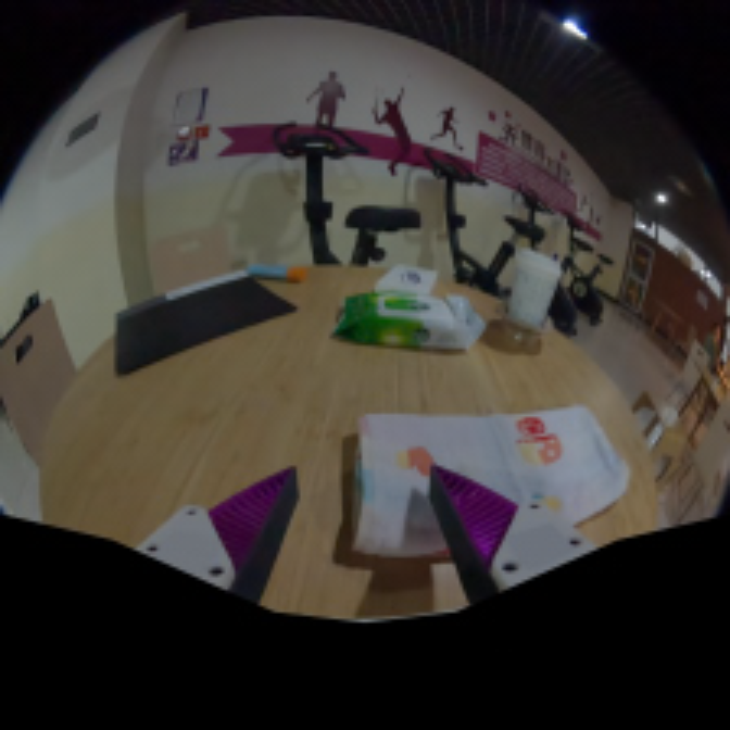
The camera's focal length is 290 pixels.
### Of the white towel seen at x=496, y=464 and the dark flat mat seen at x=197, y=321, which sits deeper in the scene? Return JSON.
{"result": "dark flat mat"}

### Would you say the wooden table seen at x=229, y=425 is behind the white container seen at x=529, y=288, depth-wise, from the camera's view? Return JSON.
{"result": false}

### Judge whether the spot at pixel x=386, y=223 lies more than 190 centimeters away from the camera. Return JSON.
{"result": false}

### Estimate the camera's range to the spot at pixel x=526, y=275. Answer in centimetres. Return JSON.
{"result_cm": 39.0}

### the depth at the spot at pixel x=281, y=200 in centimetres? Return JSON.
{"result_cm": 161.3}

### Find out if the spot at pixel x=382, y=275 is farther than 37 centimeters from the camera
Return JSON.
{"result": true}

### Say how far the white container seen at x=529, y=288 is from the wooden table seen at x=229, y=425. Answer in centimetres. Return JSON.
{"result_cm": 45.9}

### What's the as-the-crow-flies distance from the white towel seen at x=496, y=464 to the dark flat mat seen at x=197, y=321 in centimetres? Return JSON.
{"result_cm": 46.1}

